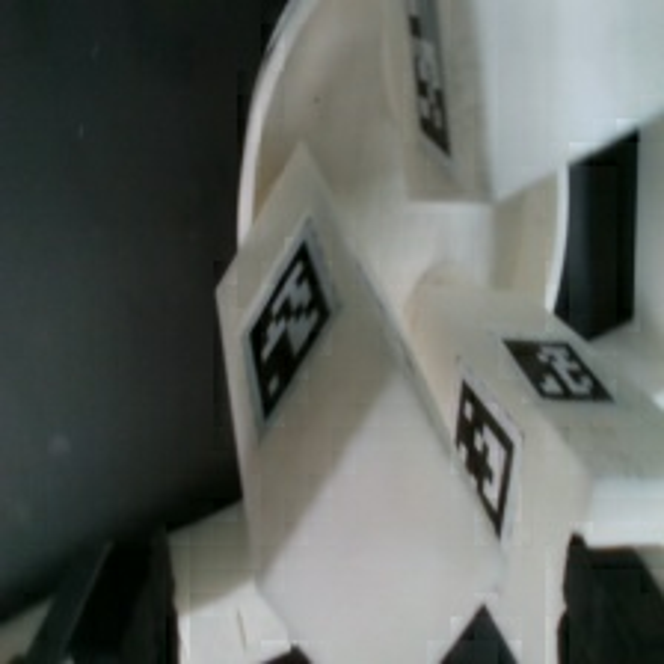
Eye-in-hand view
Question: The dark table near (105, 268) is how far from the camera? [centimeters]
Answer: around 15.9 centimetres

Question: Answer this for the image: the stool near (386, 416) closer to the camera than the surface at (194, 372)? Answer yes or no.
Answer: yes

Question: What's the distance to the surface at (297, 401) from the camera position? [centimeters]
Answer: around 9.3 centimetres

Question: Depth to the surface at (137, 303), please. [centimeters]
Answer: around 16.3 centimetres

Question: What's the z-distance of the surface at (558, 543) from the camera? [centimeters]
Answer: around 9.5 centimetres

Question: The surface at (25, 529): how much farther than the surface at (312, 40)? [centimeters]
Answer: around 3.7 centimetres

